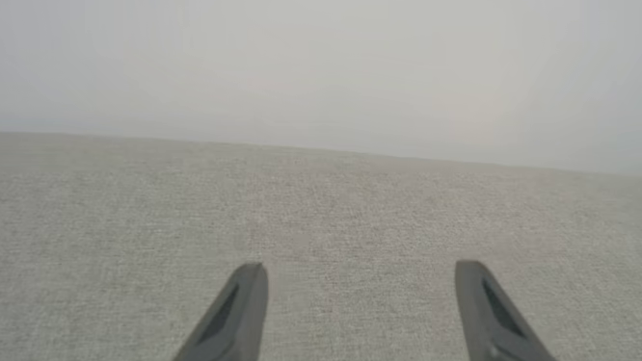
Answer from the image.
> When you look at this picture and think about how far things are from the camera, which would you say is nearer, the surface at <34, 124> or the surface at <555, 339>?
the surface at <555, 339>
> Quick sanity check: the surface at <66, 178> more than 200 mm out from the camera?
yes
> Estimate depth: the surface at <348, 126>.
about 550 mm
> So how far is the surface at <34, 124> from the surface at <169, 115>?
about 134 mm
> Where along the depth axis is the surface at <169, 115>, counting from the camera?
about 519 mm
> What distance is the surface at <169, 90> from the camera at?
about 507 mm
> Give me the direct distance from the surface at <66, 178> to the surface at <348, 126>.
about 308 mm
